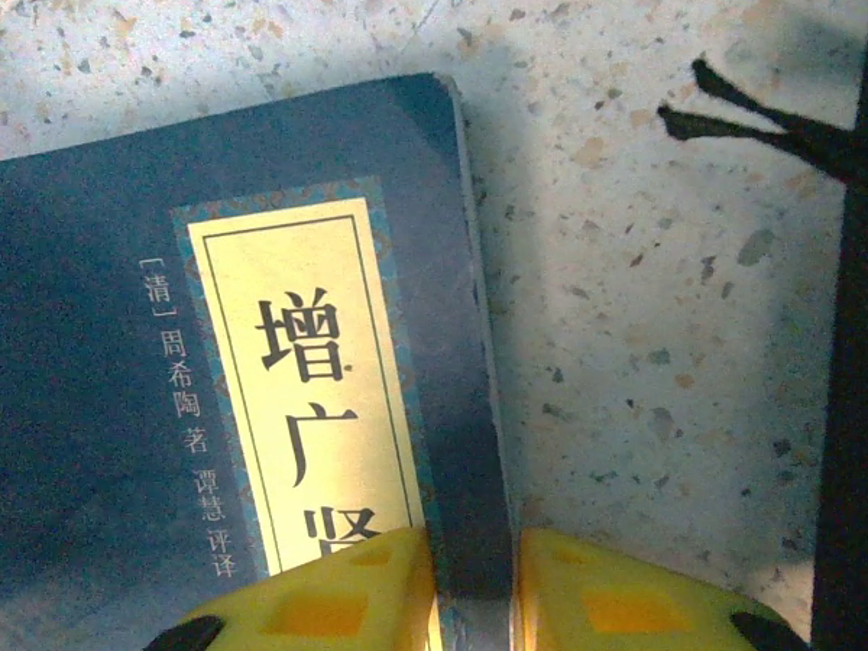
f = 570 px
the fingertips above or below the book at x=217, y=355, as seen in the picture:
Below.
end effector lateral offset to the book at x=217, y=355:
Left by 40 millimeters.
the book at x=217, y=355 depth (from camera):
88 millimeters.
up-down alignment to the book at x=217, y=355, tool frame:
Up by 32 millimeters.
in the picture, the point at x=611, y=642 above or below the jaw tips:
Below.
